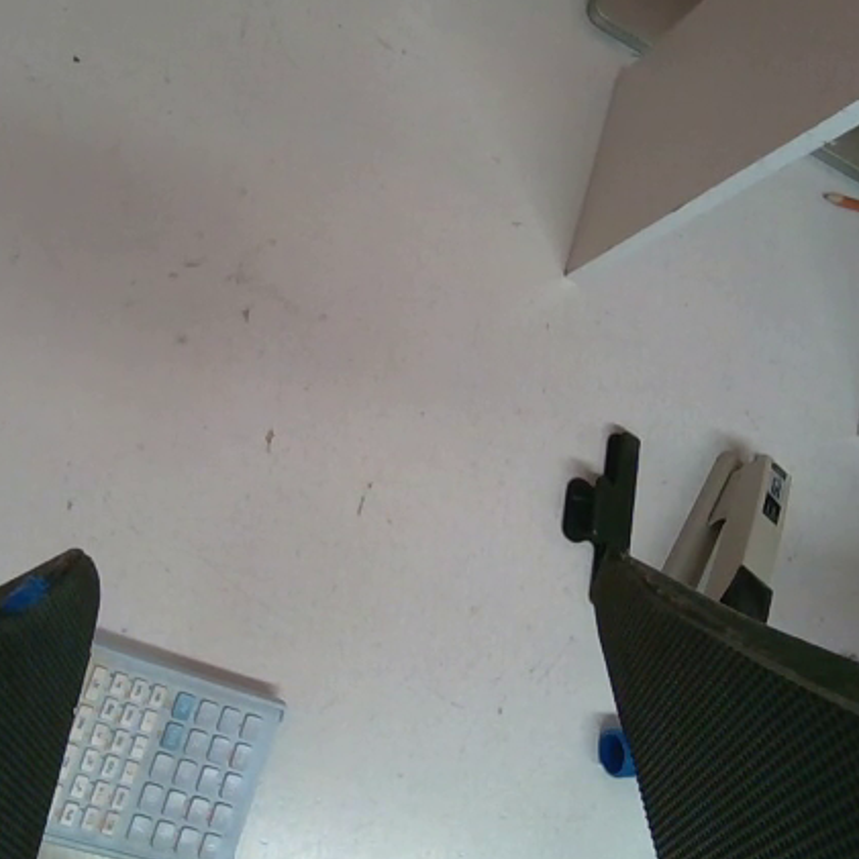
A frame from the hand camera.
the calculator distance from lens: 34.5 centimeters
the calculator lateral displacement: 7.7 centimeters to the left
